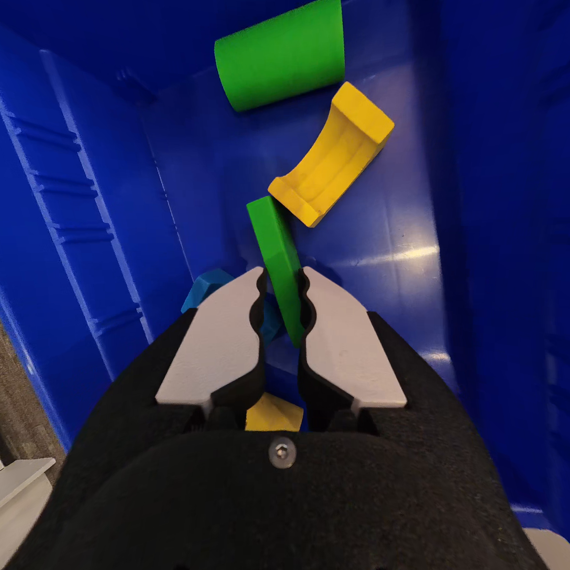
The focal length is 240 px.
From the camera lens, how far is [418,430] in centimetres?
5.8

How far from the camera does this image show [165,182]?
0.564 ft

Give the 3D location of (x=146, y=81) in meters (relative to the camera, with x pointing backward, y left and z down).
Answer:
(-0.145, 0.084, -0.124)

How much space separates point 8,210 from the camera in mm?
96

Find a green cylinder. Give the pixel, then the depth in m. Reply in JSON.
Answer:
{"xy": [277, 55], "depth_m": 0.113}

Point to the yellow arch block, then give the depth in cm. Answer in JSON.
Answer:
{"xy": [333, 154], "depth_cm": 13.2}

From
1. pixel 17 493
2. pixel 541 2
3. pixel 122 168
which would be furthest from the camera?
pixel 17 493

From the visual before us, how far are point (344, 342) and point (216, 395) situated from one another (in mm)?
43

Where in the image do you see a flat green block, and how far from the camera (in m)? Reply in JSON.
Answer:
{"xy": [276, 259], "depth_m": 0.136}

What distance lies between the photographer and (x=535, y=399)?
112mm

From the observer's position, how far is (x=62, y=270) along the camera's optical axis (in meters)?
0.11

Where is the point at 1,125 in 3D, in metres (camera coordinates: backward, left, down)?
(-0.098, 0.116, -0.065)

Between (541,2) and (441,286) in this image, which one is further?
(441,286)

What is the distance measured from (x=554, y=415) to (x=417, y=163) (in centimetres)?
13.6

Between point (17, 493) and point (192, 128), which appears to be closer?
point (192, 128)

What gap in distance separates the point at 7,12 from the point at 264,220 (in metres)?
0.13

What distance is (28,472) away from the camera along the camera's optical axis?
5.163 feet

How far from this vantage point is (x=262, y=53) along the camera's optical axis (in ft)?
0.37

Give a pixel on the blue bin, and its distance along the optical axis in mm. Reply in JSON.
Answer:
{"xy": [92, 215], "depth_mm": 126}

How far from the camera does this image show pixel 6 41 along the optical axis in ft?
0.34

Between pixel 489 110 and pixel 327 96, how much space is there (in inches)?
3.13
